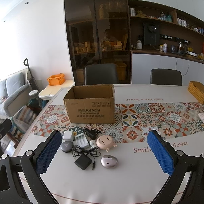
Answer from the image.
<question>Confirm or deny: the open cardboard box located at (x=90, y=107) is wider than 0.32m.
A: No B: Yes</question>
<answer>A</answer>
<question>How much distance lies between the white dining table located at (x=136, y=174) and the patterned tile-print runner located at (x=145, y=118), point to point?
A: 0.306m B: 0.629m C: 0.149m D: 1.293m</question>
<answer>A</answer>
